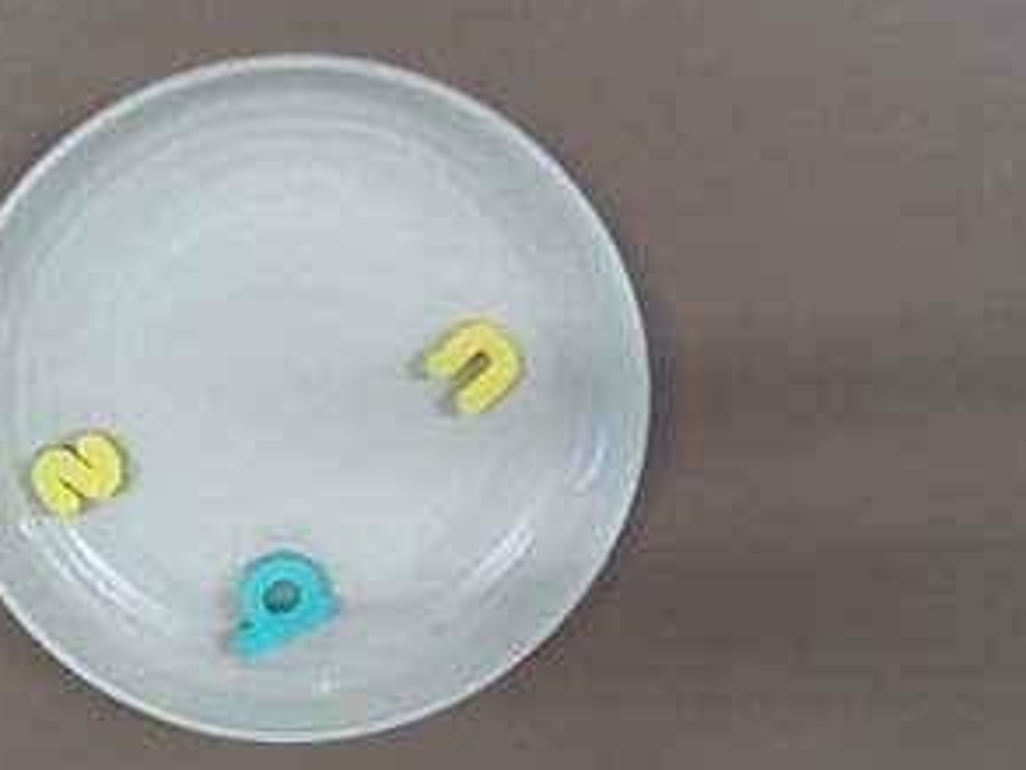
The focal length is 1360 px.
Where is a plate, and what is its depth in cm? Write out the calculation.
Position in the image: (295, 390)
Opposite edges: (292, 57), (292, 740)
Apparent size = 740 − 57 = 683 px
Physical size ≈ 20.0 cm
Depth = focal length × physical size ÷ apparent size = 1360 × 20.0 ÷ 683 = 39.8 cm
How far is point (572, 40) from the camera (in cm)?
39.5
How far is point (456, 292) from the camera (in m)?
0.398
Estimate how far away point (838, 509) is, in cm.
43.9
